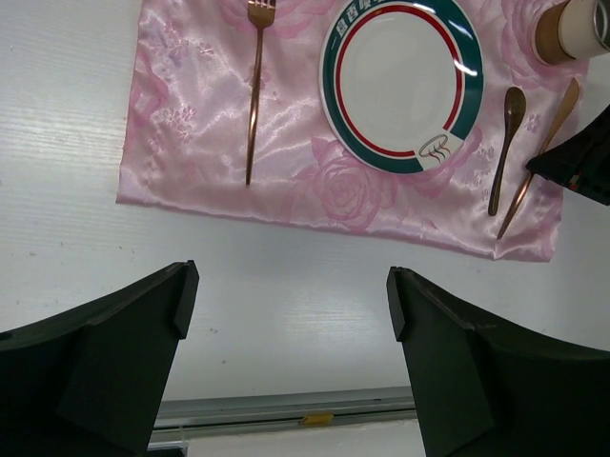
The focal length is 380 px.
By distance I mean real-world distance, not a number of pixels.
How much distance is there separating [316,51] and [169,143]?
176 mm

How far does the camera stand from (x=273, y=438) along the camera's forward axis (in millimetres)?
454

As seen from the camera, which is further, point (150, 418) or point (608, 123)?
point (608, 123)

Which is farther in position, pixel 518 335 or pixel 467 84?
pixel 467 84

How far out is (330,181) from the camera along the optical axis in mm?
408

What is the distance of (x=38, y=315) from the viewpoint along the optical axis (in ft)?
1.186

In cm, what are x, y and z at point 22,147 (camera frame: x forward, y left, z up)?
(33.2, 25.3, 7.6)

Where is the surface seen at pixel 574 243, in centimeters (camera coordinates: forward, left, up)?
(54.7, -39.8, -1.7)

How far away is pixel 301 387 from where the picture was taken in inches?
18.14

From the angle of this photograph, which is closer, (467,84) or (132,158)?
(132,158)

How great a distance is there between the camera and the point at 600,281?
57.9 centimetres

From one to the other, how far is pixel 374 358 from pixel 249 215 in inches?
9.87

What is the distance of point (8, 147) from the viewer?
12.95 inches

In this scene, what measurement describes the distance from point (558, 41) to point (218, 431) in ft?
1.992

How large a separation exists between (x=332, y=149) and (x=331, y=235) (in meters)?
0.098

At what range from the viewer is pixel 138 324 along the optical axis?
4.20 inches

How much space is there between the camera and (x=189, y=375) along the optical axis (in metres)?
0.417

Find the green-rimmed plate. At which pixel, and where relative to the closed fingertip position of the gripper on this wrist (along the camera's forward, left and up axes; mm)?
(401, 81), offset (267, -114, 185)
